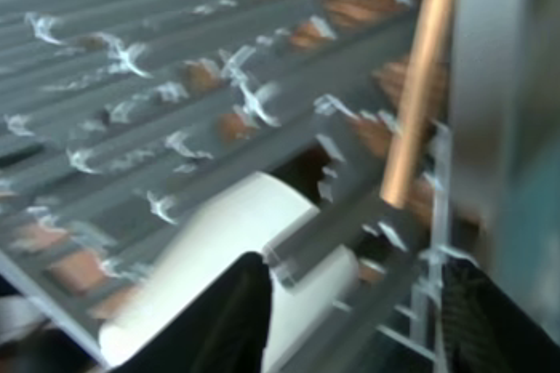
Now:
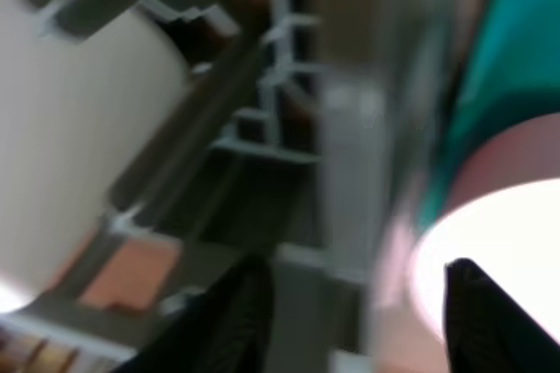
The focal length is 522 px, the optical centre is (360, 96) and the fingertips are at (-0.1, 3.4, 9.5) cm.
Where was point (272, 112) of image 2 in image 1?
[421, 315]
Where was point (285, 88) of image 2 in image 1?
[434, 301]
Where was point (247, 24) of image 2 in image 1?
[411, 247]
